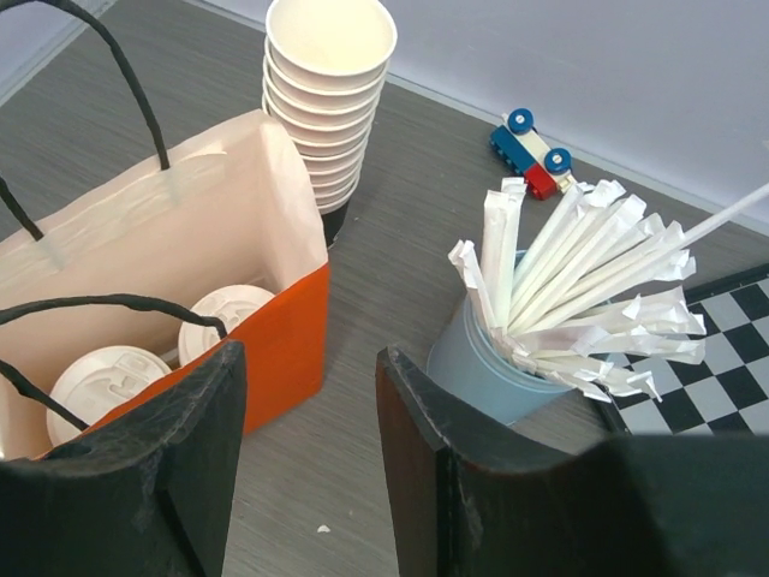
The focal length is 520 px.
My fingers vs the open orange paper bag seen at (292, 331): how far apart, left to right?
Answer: 0.5 inches to the left
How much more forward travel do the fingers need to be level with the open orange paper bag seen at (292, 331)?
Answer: 4.0 inches
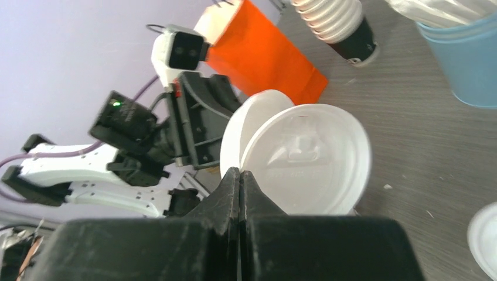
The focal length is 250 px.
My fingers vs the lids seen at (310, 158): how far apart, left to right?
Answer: 1.8 inches to the right
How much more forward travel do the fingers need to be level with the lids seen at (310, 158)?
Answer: 0.7 inches
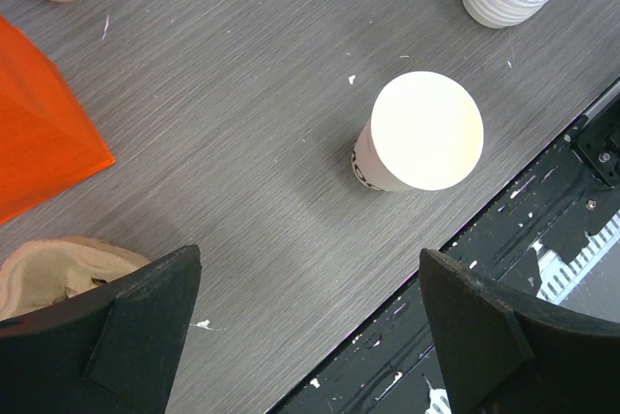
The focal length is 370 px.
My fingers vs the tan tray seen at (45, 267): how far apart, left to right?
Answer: 7.5 inches to the left
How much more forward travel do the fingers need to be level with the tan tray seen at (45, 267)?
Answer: 2.2 inches
